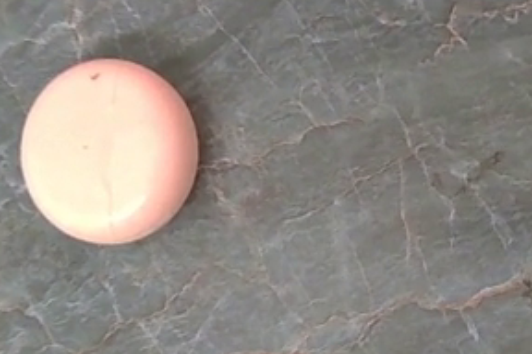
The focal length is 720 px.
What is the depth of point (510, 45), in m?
0.181
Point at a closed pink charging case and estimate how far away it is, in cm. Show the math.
Pixel: (111, 152)
Endpoints: (109, 59), (109, 244)
Size in the image = 244 − 59 = 185 px
True size ≈ 4.8 cm
Depth = focal length × true size ÷ size in the image = 720 × 4.8 ÷ 185 = 18.7 cm
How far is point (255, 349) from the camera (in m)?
0.200
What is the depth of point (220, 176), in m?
0.200
